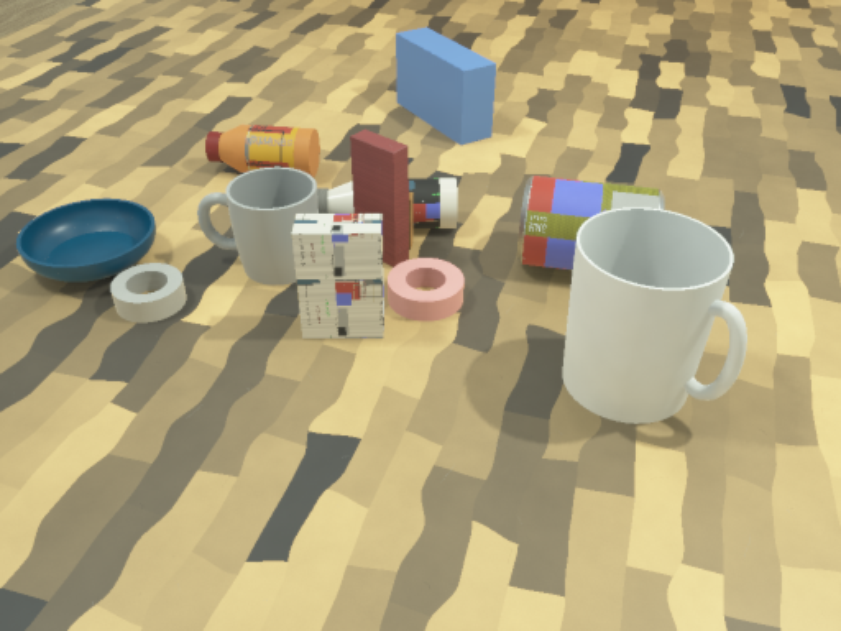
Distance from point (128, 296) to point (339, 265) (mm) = 174
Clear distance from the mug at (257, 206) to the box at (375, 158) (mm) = 31
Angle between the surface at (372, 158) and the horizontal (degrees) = 90
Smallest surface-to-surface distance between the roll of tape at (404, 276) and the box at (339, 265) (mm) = 11
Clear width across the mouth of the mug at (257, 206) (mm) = 66
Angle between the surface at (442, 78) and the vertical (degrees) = 0
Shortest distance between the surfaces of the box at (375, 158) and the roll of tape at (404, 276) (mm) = 19
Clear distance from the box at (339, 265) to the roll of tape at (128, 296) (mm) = 100
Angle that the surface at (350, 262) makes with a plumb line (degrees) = 0
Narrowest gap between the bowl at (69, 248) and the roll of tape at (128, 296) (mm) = 7
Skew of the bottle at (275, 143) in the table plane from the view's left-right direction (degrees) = 7
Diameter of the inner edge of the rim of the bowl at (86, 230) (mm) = 103
